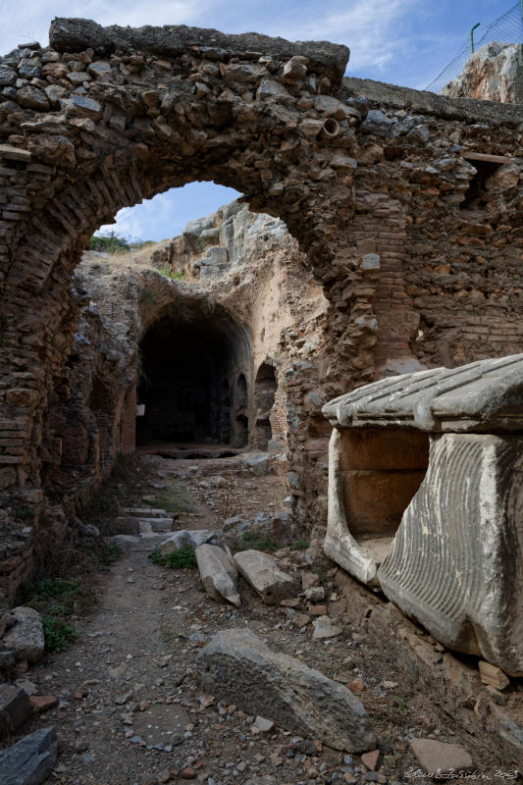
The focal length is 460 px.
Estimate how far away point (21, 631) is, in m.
2.955
